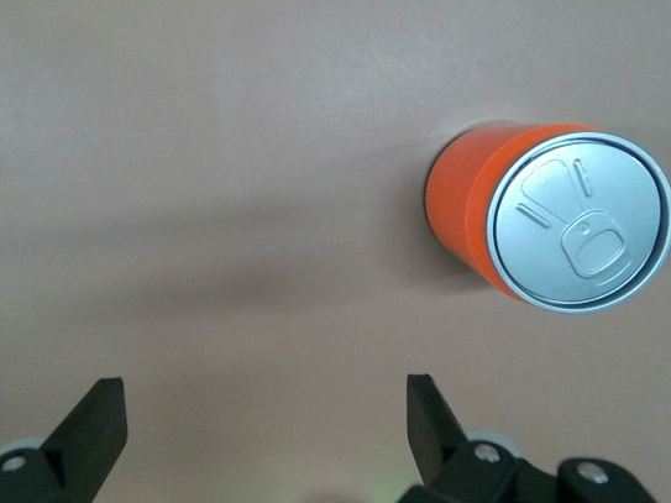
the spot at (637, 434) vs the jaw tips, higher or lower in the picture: lower
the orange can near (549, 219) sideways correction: right: 23.7 cm
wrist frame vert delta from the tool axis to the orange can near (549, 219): up: 1.9 cm
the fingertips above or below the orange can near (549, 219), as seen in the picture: below
